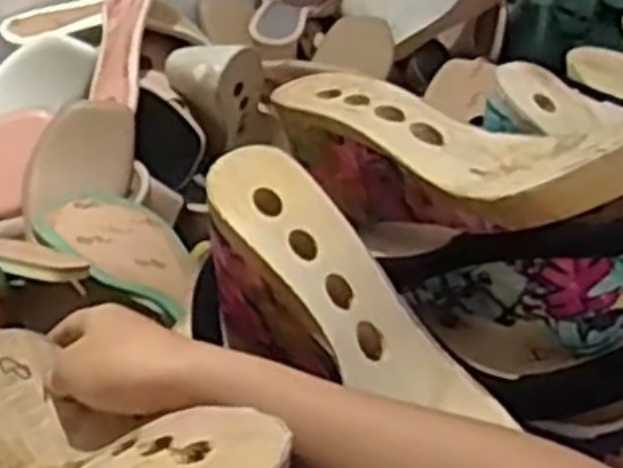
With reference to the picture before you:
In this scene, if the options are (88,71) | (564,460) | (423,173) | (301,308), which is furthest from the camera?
(88,71)

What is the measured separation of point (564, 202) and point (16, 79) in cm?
58.6

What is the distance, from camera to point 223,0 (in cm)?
110.8

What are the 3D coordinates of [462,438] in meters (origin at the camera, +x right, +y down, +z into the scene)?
(0.056, 0.076, 0.380)

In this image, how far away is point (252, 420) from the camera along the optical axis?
0.39 metres

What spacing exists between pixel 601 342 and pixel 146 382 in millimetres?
248

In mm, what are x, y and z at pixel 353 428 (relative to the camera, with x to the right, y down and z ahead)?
(16, 76, 392)

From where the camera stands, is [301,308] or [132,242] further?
[132,242]

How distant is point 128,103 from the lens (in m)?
0.85

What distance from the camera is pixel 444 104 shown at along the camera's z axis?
40.43 inches

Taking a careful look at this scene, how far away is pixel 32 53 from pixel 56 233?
229 mm

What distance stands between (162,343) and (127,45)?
0.50 metres

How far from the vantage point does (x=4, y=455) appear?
47.0 centimetres

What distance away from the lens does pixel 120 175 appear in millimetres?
818

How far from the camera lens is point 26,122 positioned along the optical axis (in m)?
0.83

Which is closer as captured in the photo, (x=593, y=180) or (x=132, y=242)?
(x=593, y=180)

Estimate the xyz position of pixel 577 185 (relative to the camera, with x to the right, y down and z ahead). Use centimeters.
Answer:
(13.0, -2.5, 49.3)

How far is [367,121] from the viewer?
57.4 cm

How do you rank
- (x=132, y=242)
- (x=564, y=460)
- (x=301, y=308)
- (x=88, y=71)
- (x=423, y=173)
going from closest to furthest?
(x=564, y=460) < (x=301, y=308) < (x=423, y=173) < (x=132, y=242) < (x=88, y=71)

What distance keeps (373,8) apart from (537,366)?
25.87 inches

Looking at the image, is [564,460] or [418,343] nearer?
[564,460]

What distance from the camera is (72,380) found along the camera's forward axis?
0.45 m

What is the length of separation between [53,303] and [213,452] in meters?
0.40
